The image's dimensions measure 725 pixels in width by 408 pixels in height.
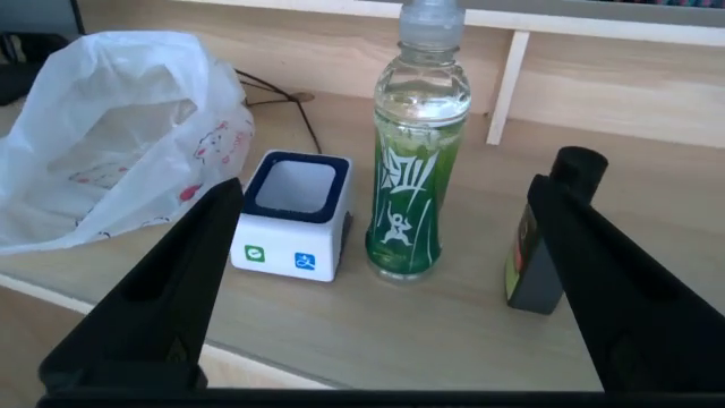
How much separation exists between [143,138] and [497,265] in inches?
20.54

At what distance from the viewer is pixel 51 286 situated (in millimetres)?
340

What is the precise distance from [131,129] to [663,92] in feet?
2.552

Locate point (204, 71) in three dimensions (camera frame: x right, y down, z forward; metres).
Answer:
(-0.215, -0.178, 0.506)

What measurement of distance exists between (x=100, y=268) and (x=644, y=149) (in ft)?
2.326

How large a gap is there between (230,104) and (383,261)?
0.297 m

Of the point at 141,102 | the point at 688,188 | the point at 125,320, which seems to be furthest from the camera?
the point at 141,102

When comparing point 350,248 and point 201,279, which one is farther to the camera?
point 350,248

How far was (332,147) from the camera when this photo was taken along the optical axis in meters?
0.549

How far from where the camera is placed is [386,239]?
31.4 cm

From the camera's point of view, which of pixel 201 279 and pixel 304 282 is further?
pixel 304 282

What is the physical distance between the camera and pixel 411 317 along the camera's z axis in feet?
1.049

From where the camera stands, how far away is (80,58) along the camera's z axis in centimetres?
51.5

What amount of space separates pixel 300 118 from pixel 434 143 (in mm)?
418

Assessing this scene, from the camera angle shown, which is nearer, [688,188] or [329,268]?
[329,268]

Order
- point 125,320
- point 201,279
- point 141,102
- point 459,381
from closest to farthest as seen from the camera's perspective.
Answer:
1. point 125,320
2. point 201,279
3. point 459,381
4. point 141,102

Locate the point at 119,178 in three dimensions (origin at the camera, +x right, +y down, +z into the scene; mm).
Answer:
(-315, -31, 480)

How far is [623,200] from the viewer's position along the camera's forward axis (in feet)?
1.489

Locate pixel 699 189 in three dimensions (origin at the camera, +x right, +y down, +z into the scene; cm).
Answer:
(42.6, -1.6, 46.8)

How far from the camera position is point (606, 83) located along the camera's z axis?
544 millimetres

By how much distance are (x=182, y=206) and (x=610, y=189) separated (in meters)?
0.514

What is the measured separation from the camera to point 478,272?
35.9 cm

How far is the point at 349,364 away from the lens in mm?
290
